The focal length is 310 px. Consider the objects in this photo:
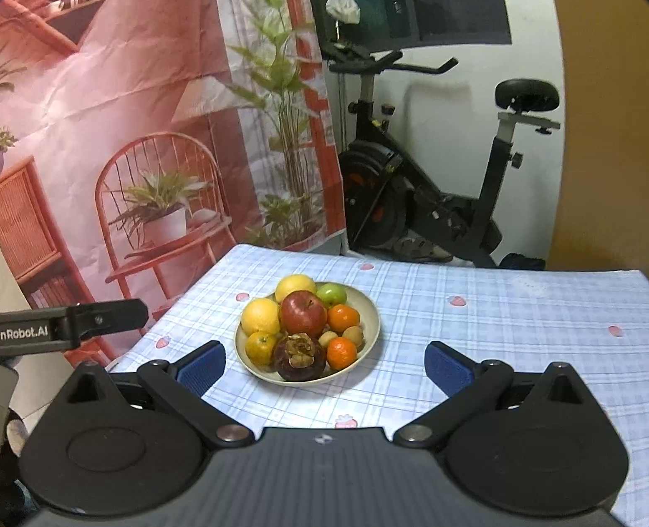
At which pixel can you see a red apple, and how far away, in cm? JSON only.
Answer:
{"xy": [304, 313], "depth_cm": 37.2}

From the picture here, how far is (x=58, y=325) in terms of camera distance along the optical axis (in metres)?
0.108

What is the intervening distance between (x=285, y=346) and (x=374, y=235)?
1.122 m

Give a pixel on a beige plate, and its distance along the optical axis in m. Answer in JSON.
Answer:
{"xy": [370, 311], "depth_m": 0.413}

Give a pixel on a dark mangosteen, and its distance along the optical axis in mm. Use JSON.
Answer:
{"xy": [300, 357], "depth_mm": 314}

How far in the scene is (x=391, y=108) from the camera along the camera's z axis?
1.042 meters

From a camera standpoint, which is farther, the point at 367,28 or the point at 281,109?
the point at 367,28

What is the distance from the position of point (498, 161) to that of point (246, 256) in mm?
783

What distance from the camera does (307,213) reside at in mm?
1196

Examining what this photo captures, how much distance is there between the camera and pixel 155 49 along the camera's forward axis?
62.4 centimetres

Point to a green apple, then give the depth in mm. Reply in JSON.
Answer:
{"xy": [331, 294], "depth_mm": 419}

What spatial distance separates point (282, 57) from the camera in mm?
898

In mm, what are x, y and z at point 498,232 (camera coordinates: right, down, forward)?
(619, -112, 980)

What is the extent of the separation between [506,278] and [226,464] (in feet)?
1.688

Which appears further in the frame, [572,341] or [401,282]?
[401,282]

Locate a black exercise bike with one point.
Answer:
[442, 217]

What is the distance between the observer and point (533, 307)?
38.0cm

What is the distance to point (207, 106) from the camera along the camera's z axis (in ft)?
2.643

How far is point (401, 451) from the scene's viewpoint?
0.050m

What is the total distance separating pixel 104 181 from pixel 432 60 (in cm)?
126.6

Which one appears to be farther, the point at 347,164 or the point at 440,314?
the point at 347,164

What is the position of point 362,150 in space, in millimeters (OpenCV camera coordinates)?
(153, -460, 1209)
